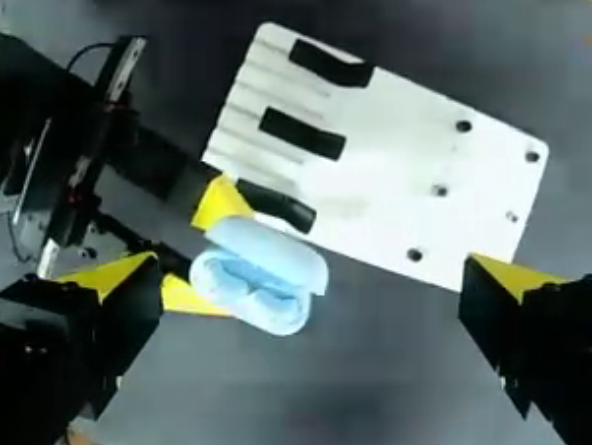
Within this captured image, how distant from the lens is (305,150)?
1.085 ft

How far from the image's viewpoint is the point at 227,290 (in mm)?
161

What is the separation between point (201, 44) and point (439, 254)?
0.932 ft

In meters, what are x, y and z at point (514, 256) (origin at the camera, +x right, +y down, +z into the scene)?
(0.210, 0.044, 0.370)

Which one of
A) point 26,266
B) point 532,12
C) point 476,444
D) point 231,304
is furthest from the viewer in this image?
point 476,444

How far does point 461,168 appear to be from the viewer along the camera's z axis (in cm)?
34.9

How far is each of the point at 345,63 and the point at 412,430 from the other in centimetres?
37.4

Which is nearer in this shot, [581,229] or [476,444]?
[581,229]

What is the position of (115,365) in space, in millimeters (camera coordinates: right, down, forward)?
(-43, 37, 91)

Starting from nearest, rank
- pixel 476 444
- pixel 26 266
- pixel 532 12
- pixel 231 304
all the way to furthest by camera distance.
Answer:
1. pixel 231 304
2. pixel 532 12
3. pixel 26 266
4. pixel 476 444

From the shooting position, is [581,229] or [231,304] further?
[581,229]

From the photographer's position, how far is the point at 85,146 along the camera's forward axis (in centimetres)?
15.8

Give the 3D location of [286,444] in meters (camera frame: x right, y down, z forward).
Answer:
(-0.014, 0.238, 0.397)

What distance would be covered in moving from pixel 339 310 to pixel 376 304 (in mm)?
34

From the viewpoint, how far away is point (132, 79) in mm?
342

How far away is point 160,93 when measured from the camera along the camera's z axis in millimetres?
344

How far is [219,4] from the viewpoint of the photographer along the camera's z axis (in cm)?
33.2

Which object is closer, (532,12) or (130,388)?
(532,12)

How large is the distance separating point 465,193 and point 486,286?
11.02 inches

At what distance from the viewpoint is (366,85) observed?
0.305 meters

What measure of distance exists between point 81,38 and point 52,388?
37.4 centimetres

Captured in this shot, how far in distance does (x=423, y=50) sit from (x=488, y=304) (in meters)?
0.309

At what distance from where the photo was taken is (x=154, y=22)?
33.4 cm
